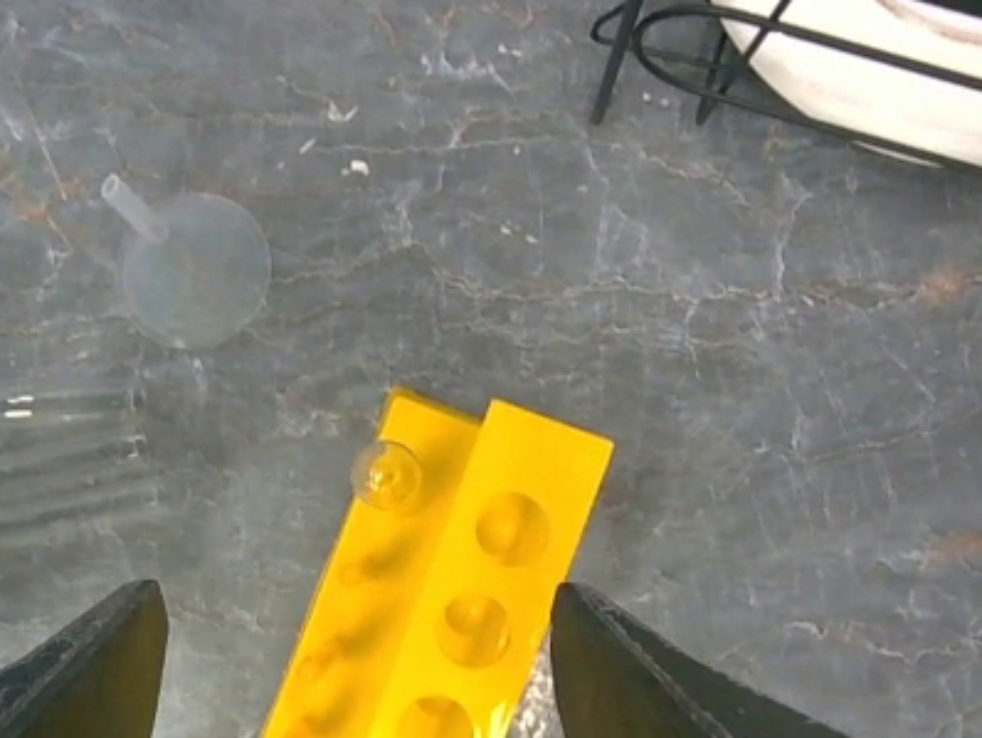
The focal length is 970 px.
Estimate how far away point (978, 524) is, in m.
0.361
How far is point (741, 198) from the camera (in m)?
0.376
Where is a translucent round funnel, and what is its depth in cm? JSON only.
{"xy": [201, 262], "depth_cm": 39.1}
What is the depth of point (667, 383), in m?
0.374
